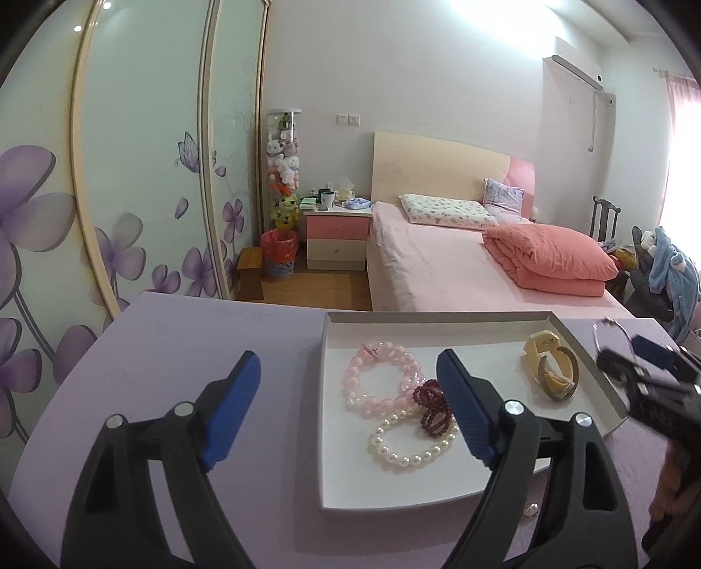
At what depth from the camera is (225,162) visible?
131.9 cm

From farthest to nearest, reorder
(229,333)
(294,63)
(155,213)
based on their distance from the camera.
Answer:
(294,63)
(155,213)
(229,333)

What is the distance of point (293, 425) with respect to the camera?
0.672ft

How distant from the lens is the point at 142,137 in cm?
62.1

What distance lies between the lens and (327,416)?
21.2cm

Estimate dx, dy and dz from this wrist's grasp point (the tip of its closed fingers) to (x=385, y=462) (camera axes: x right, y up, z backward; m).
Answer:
(0.028, -0.103, -0.046)

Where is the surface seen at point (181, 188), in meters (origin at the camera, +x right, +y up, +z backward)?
(-0.732, 0.426, -0.954)

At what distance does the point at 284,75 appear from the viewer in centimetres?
153.6

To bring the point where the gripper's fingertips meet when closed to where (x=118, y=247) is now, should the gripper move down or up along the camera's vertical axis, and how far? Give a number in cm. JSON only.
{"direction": "up", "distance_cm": 15.9}

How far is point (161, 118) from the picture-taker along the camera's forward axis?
69.0cm

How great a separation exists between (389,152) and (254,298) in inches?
55.65

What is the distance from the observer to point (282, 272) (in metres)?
1.823

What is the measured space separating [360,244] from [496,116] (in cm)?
162.2

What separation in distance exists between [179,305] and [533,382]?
47.5cm

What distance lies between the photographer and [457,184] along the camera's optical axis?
6.302 ft

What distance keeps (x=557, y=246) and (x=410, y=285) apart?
75.9 centimetres

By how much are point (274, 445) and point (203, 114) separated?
137.9cm

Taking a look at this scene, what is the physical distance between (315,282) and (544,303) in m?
1.392

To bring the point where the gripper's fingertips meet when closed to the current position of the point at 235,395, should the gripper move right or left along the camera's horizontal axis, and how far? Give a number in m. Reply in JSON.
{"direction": "left", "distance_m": 0.040}

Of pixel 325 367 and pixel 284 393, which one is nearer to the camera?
pixel 284 393

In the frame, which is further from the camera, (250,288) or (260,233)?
(260,233)

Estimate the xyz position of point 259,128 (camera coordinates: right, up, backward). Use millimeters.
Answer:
(-682, 1188, -1704)

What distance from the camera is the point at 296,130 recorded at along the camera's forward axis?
1772 millimetres

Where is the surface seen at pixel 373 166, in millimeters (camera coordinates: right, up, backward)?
(179, 893, -1869)

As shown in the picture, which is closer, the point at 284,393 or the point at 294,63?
the point at 284,393

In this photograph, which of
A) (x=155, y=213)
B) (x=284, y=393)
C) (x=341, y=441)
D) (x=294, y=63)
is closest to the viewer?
(x=341, y=441)

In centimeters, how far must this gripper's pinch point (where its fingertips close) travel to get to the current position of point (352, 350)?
15.8
